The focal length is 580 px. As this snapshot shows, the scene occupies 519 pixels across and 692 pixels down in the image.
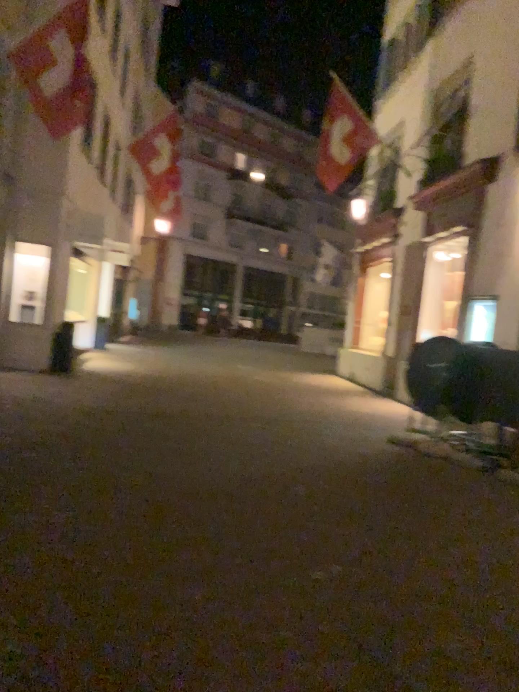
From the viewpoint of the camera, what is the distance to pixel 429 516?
14.1 feet

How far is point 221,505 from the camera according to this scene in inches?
169

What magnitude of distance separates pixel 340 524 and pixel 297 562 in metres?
0.68

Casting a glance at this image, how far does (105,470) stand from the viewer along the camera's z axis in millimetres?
4949

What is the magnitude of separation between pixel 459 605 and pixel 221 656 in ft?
4.37

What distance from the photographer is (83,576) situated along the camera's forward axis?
125 inches

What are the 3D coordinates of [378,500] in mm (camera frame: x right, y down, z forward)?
(940, 1267, 4555)

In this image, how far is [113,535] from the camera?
3701mm

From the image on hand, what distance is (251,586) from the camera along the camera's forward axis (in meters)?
3.14

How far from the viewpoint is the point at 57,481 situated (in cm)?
463

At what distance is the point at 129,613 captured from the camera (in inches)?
111

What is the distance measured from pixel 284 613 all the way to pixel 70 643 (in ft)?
3.33

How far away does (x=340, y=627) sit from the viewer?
281cm

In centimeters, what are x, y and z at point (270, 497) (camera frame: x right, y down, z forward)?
(9, 123, 450)

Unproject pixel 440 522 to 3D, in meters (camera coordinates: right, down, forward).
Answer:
(1.32, 1.33, 4.22)
